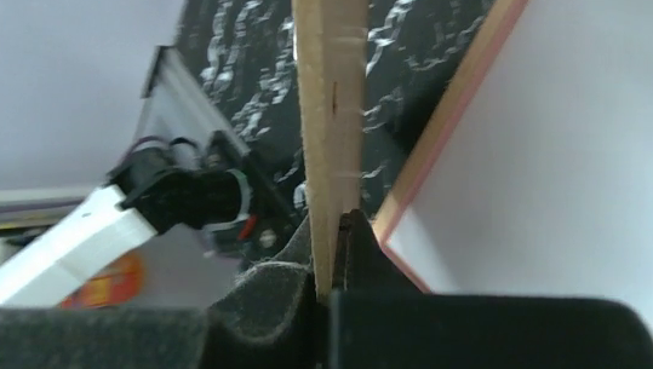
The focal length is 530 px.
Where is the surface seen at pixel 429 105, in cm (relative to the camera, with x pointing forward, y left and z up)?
(44.1, -8.8, 6.7)

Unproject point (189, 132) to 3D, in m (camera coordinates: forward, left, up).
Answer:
(0.760, 0.193, 0.075)

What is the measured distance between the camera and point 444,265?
43.5 cm

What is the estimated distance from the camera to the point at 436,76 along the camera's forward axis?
1.424ft

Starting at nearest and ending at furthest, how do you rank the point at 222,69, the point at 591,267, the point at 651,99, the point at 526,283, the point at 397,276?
the point at 397,276 < the point at 651,99 < the point at 591,267 < the point at 526,283 < the point at 222,69

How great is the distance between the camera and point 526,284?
15.00 inches

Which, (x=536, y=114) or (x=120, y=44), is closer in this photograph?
(x=536, y=114)

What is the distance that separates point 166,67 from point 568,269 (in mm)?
657

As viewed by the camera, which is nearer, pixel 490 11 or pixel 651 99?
pixel 651 99

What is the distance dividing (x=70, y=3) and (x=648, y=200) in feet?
2.310

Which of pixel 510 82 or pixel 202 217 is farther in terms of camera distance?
pixel 202 217

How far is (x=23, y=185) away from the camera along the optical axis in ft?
2.767

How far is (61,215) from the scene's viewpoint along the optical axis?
0.876 meters

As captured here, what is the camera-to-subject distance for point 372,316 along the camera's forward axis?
33 millimetres

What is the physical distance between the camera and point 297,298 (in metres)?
0.084

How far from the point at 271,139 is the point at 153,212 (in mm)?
152

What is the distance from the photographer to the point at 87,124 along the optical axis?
32.69 inches

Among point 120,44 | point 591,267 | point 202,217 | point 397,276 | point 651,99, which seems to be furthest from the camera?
point 120,44

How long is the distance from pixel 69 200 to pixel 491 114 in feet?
2.419

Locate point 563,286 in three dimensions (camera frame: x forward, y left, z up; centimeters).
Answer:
(36.0, -16.7, -7.1)

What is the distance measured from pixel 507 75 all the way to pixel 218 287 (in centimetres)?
48.1

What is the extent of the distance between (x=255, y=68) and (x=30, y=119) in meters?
0.369

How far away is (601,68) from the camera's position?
333mm
